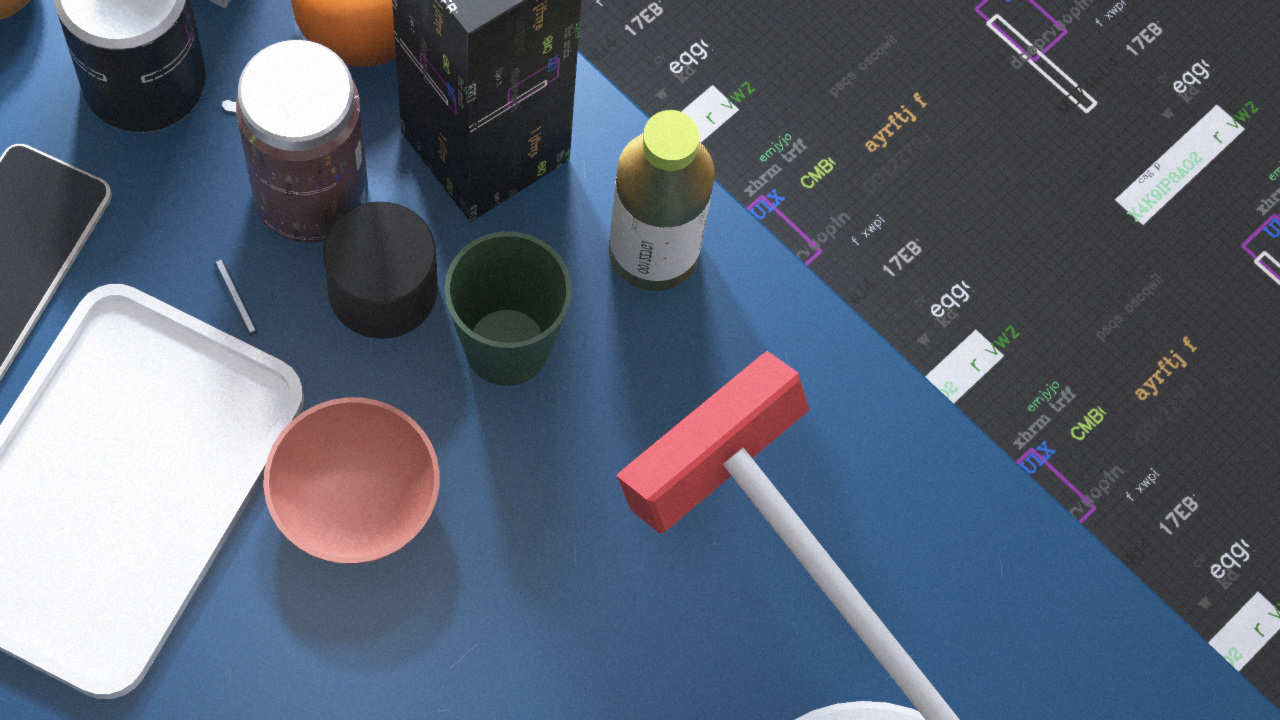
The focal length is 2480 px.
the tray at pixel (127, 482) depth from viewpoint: 4.6 ft
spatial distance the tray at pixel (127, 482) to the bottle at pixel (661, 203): 1.1 ft
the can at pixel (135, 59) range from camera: 4.6 ft
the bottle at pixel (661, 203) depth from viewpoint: 4.4 ft
